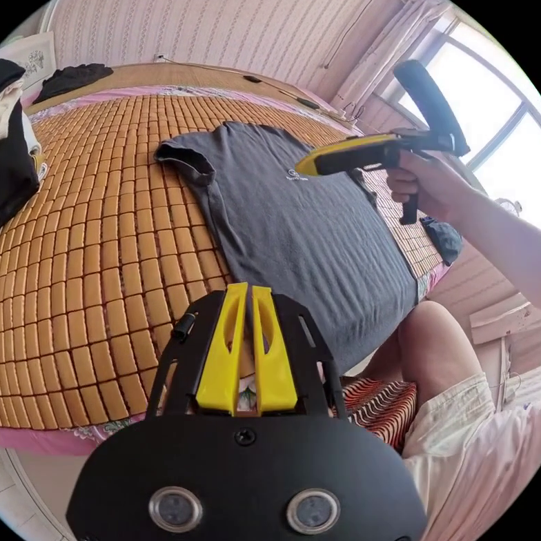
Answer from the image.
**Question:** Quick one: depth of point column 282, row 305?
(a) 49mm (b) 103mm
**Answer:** (b) 103mm

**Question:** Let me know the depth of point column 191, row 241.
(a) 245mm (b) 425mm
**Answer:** (a) 245mm

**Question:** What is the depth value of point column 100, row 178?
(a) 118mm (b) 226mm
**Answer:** (b) 226mm

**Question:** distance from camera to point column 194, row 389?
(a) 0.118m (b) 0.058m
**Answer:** (b) 0.058m

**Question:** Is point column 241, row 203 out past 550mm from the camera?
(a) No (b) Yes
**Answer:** (a) No

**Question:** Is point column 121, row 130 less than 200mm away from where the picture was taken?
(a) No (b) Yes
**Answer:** (a) No

